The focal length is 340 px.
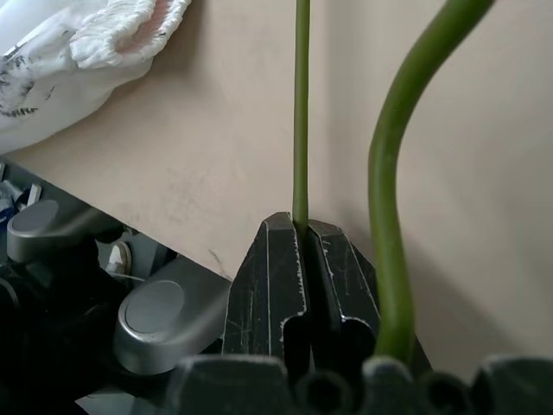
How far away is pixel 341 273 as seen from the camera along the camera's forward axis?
67 millimetres

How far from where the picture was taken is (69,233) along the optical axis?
0.41 metres

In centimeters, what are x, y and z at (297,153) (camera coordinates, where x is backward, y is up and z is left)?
(-9.1, 1.4, -0.6)

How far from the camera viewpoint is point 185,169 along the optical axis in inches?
5.23

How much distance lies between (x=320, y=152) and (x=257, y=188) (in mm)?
24

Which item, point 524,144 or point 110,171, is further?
point 110,171

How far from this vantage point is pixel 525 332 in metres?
0.08

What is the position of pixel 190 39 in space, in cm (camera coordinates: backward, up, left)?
(-13.6, 6.7, 3.3)

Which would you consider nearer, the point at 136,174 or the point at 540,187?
the point at 540,187

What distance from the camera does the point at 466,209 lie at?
88 millimetres

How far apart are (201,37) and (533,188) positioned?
0.395ft

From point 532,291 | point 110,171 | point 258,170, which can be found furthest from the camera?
point 110,171

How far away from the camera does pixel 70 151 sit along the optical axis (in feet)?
0.54

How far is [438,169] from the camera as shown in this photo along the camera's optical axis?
0.09m

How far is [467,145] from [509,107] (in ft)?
0.04

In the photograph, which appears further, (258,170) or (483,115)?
(258,170)

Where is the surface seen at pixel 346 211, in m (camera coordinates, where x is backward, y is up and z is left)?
(-0.103, -0.001, -0.022)

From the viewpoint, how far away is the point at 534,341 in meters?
0.08

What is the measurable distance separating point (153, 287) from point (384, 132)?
30.8cm

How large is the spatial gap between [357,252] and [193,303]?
0.26m

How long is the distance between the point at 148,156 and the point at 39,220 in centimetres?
36.3

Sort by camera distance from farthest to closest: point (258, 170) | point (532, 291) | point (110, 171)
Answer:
1. point (110, 171)
2. point (258, 170)
3. point (532, 291)

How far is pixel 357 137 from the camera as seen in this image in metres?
0.10
